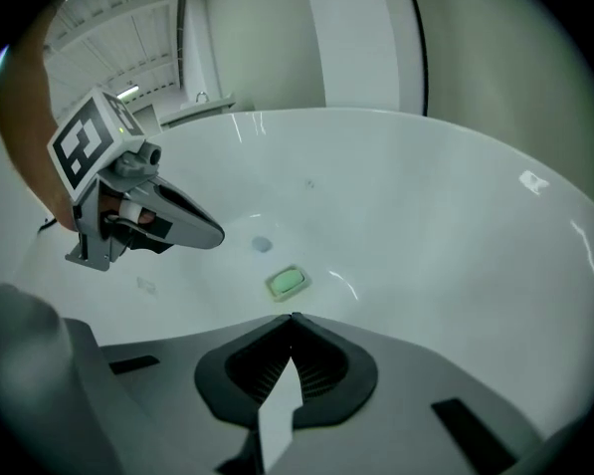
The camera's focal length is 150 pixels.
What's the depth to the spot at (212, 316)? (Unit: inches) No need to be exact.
approximately 15 in
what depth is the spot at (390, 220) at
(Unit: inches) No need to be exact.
approximately 11 in
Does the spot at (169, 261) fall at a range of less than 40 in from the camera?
yes
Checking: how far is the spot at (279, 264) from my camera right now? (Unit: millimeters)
approximately 477 mm
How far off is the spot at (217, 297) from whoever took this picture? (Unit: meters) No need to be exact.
approximately 0.42 m
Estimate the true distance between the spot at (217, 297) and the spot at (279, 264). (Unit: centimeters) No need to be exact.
approximately 22 cm
